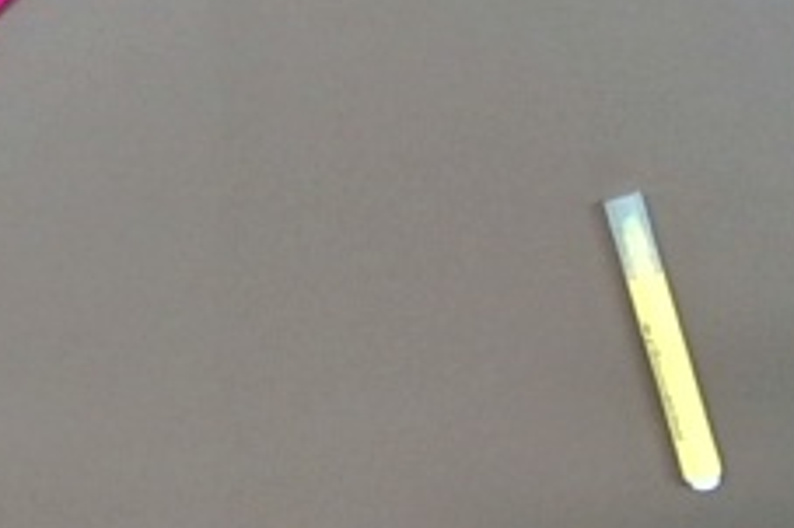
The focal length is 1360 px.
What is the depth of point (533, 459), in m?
0.585
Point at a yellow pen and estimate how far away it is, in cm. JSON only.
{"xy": [666, 340], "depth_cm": 56.6}
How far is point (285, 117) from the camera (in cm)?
56.5
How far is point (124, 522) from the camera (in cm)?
60.5
